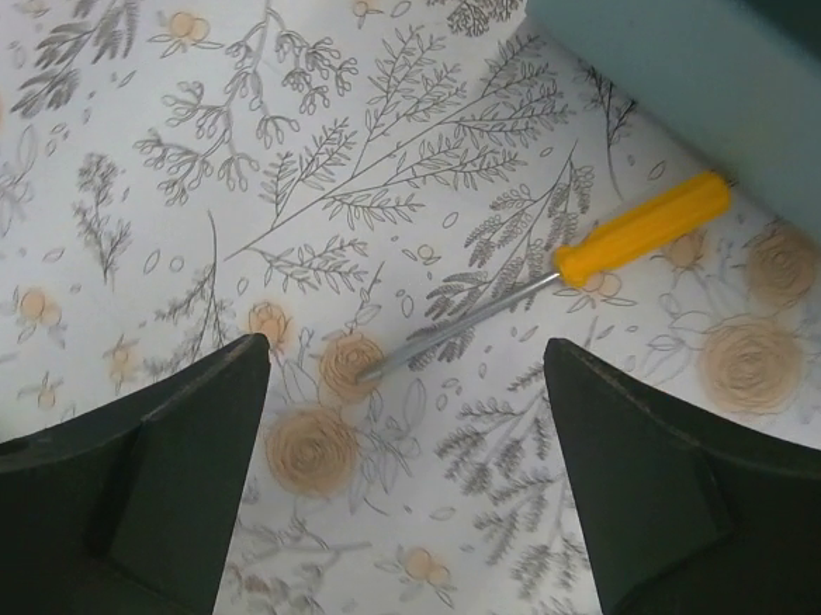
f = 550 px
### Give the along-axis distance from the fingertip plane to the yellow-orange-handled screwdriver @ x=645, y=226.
66 mm

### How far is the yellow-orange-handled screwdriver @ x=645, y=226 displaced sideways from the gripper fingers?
right 89 mm

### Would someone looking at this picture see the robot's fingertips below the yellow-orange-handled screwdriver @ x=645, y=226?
yes

